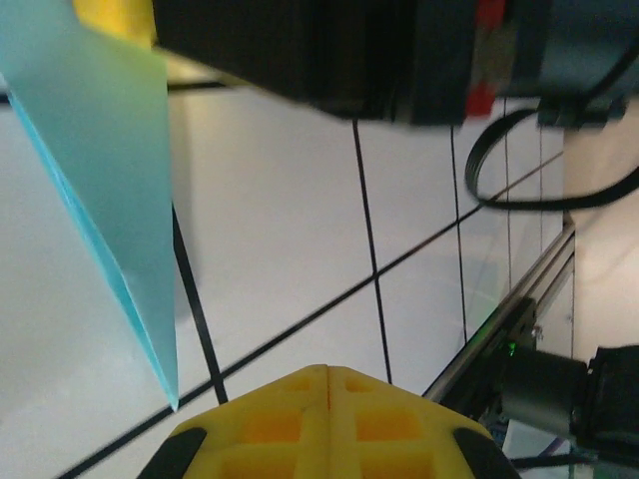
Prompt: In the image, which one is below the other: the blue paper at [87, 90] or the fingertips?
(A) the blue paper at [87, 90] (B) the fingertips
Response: B

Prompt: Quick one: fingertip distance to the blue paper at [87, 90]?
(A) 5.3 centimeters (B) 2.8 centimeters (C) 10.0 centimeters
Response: C

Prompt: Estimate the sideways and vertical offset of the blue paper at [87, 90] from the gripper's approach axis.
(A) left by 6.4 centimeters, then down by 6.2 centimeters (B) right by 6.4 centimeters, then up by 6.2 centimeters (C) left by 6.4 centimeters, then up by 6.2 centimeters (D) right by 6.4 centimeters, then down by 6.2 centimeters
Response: C

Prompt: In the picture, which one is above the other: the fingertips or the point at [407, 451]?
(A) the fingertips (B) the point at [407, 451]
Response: A

